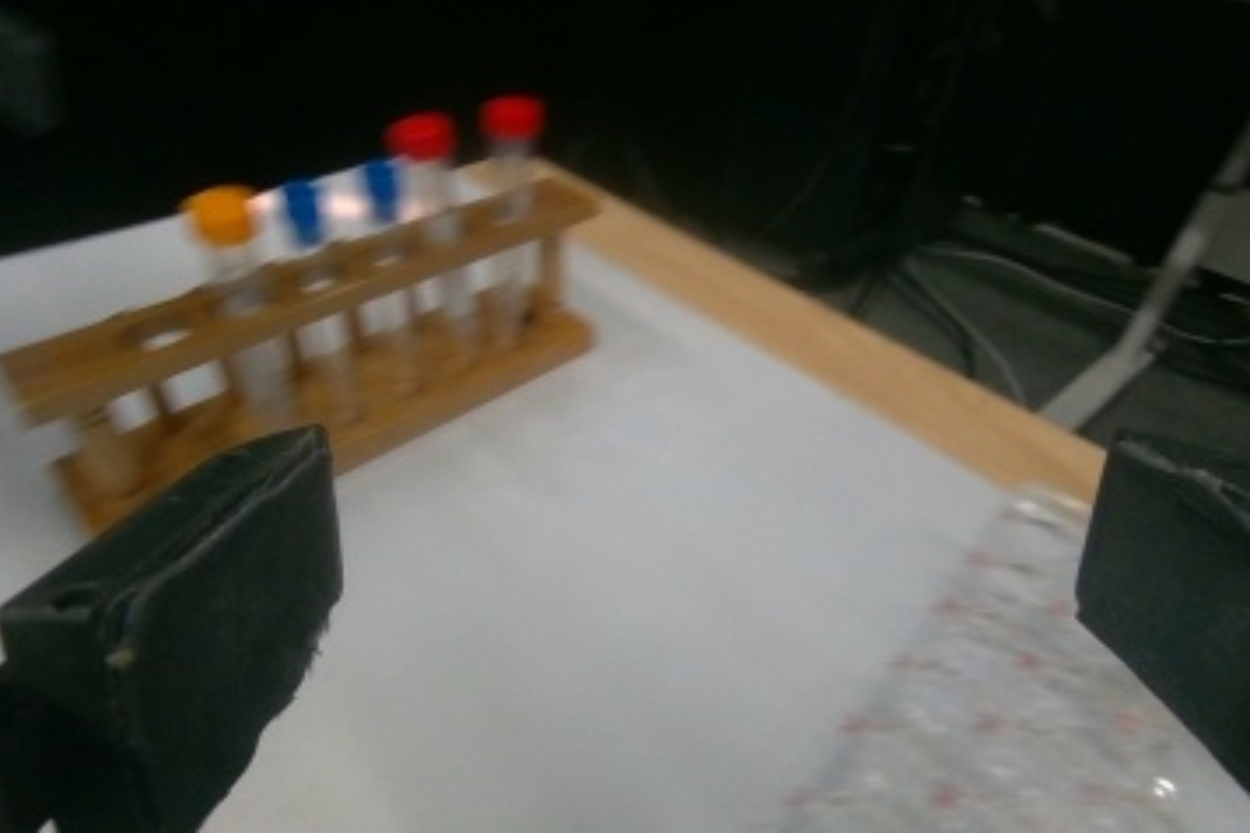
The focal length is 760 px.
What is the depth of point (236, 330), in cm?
26.5
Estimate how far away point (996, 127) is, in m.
1.875
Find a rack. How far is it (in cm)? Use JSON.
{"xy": [117, 358], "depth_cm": 24.7}
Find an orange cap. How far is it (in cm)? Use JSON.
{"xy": [215, 208], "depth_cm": 24.6}
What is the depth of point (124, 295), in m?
0.426
